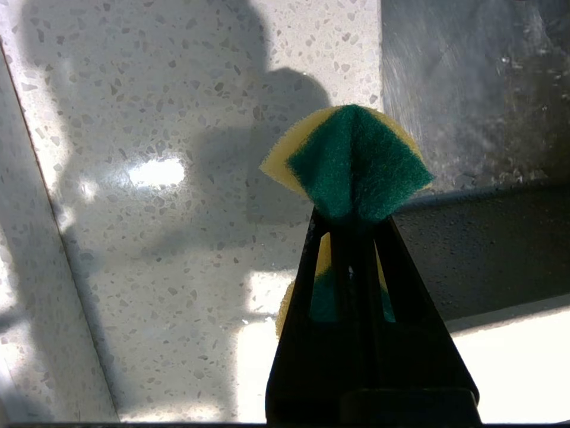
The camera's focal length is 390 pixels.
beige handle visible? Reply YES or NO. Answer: NO
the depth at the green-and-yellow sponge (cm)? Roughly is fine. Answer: 8 centimetres
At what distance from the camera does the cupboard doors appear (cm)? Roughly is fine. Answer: I can't tell, because I don't see any cupboard doors.
